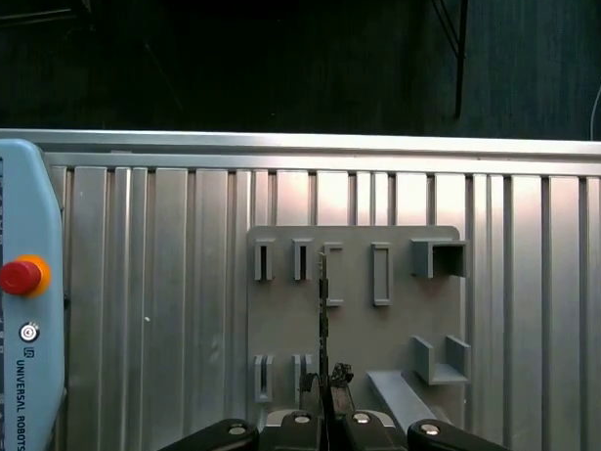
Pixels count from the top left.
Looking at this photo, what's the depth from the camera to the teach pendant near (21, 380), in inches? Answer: Roughly 13.1 inches.
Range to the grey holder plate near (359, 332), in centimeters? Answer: It's about 37.4 centimeters away.
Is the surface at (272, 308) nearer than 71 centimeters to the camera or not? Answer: yes
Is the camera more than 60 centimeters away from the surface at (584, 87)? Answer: yes
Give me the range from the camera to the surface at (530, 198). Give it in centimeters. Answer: Somewhere near 39.2 centimeters.
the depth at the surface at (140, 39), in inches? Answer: Roughly 46.9 inches from the viewpoint.
